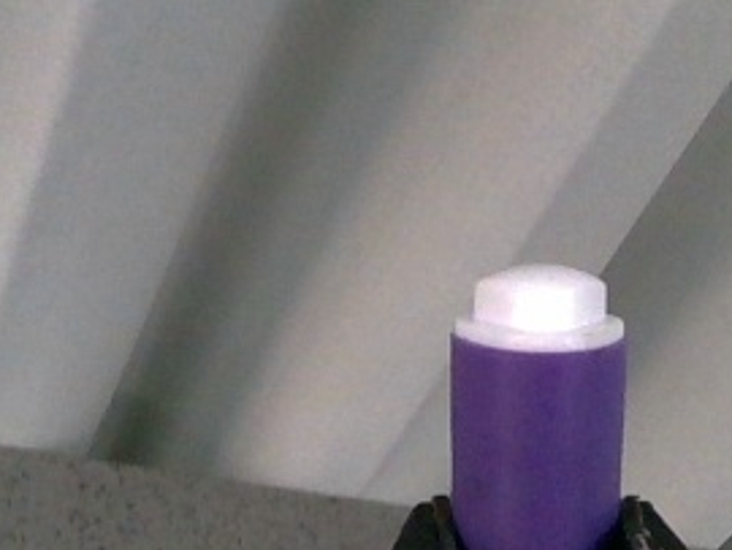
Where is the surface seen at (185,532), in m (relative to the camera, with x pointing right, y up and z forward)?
(-0.066, -0.095, 0.399)

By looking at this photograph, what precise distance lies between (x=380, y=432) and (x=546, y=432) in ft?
1.109

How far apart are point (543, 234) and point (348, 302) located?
0.251ft

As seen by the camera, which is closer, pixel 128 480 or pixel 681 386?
pixel 128 480

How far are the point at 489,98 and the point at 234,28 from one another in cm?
8.3

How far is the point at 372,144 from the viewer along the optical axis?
0.371 meters

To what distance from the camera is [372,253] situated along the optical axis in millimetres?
383

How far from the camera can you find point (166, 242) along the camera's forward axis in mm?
369

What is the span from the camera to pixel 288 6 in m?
0.341

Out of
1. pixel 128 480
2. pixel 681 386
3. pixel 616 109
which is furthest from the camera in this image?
pixel 681 386

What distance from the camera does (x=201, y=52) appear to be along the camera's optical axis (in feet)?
1.038

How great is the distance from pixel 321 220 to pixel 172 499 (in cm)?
12.1

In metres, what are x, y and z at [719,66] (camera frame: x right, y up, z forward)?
(0.117, 0.069, 0.353)

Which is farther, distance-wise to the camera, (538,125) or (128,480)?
(128,480)

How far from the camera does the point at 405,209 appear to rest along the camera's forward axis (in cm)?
37.2

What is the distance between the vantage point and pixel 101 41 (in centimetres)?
29.7

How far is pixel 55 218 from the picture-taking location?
332 millimetres

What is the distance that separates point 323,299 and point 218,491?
0.294 feet

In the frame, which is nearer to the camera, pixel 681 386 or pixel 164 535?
pixel 164 535

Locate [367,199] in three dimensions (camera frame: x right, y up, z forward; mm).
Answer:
(1, 26, 378)

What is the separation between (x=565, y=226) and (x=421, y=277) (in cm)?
5.3

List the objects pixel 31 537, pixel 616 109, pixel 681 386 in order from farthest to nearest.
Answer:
1. pixel 681 386
2. pixel 31 537
3. pixel 616 109

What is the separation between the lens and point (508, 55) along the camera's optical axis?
0.338 m
